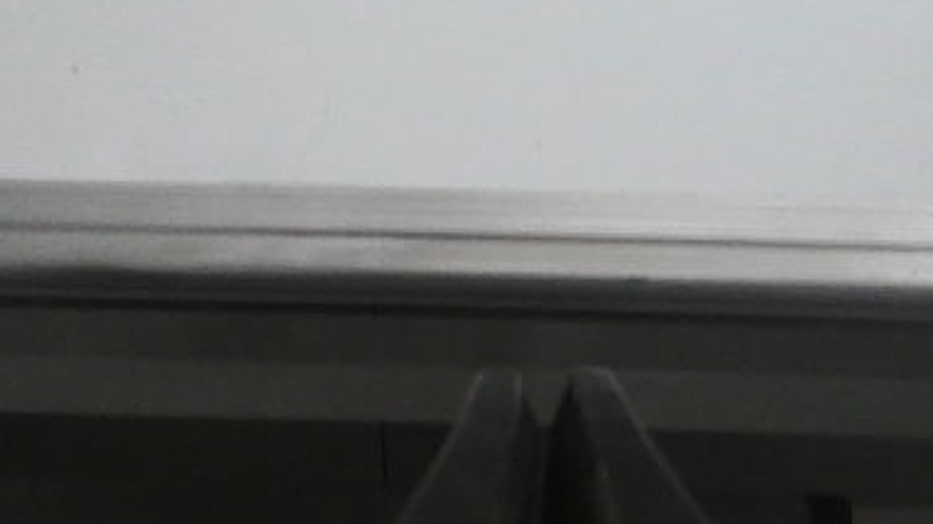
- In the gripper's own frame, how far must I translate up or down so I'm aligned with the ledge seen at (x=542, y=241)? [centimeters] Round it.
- down 4 centimeters
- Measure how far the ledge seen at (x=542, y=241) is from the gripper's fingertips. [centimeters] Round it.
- 13 centimeters
